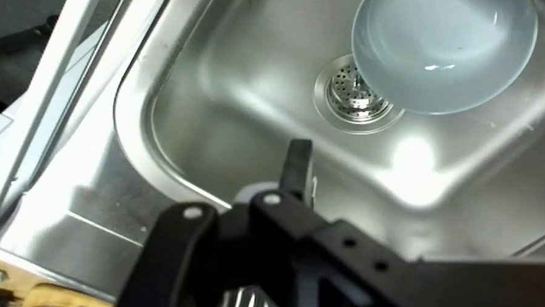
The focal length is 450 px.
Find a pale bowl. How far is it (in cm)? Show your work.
Location: (442, 29)
Opposite edges: (354, 16), (534, 46)
Apparent size = sqrt((534 - 354)^2 + (46 - 16)^2) = 182 px
Physical size: about 18.6 cm
Distance from the camera = focal length * physical size / apparent size = 450 * 18.6 / 182 = 46.0 cm
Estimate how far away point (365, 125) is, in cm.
60.0
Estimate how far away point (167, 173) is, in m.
0.46
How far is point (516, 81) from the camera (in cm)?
54.6
